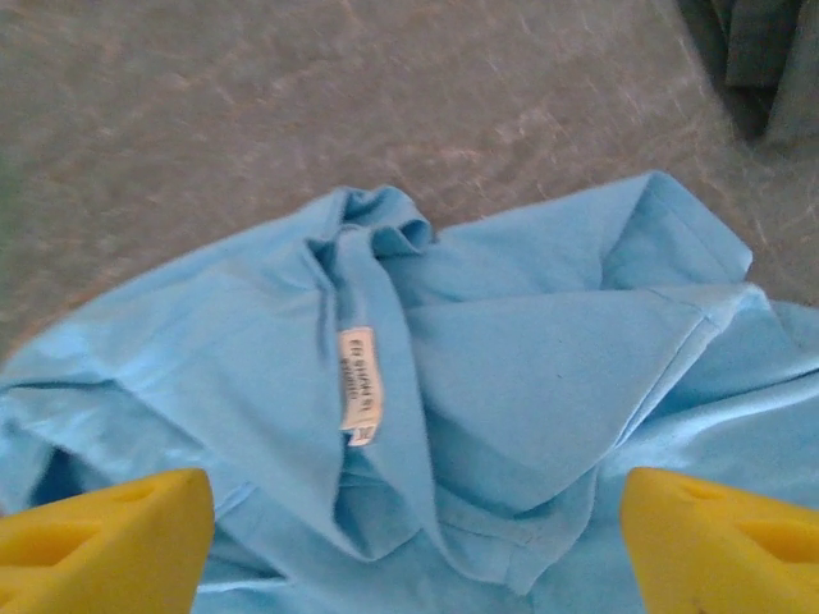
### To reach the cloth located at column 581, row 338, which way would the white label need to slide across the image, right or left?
Right

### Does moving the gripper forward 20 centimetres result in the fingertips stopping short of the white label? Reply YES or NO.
NO

